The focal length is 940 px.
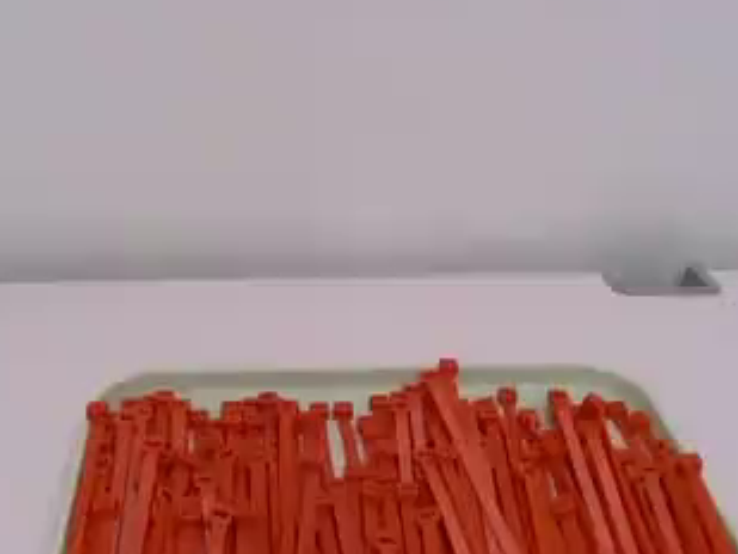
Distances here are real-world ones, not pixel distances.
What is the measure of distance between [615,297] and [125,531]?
1.083ft

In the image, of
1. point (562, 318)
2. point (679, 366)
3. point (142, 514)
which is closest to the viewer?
point (142, 514)

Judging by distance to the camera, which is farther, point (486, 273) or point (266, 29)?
point (486, 273)

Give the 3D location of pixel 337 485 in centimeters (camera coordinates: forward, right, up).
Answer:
(38.5, -1.3, -8.8)

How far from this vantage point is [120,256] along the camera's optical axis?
57.0 centimetres

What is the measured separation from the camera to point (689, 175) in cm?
59.7

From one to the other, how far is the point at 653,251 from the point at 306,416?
11.50 inches

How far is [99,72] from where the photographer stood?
52.3cm

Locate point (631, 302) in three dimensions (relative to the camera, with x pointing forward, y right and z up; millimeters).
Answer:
(555, 152, -16)

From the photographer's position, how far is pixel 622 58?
1.838ft

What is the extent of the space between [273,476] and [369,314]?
0.528ft

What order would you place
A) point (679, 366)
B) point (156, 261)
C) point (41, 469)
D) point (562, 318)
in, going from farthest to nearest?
point (156, 261) > point (562, 318) > point (679, 366) > point (41, 469)

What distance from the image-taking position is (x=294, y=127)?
1.809 ft

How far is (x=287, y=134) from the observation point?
0.553m

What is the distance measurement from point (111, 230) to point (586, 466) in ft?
1.035

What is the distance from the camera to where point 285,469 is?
38.7cm

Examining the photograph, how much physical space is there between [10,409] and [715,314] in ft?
1.273

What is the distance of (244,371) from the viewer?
456 millimetres

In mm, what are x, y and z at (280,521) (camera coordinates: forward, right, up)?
(360, -35, -97)

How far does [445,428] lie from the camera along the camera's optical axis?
0.416 m

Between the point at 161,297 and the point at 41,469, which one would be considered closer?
the point at 41,469

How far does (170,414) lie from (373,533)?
117 mm

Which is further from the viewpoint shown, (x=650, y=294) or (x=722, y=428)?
(x=650, y=294)
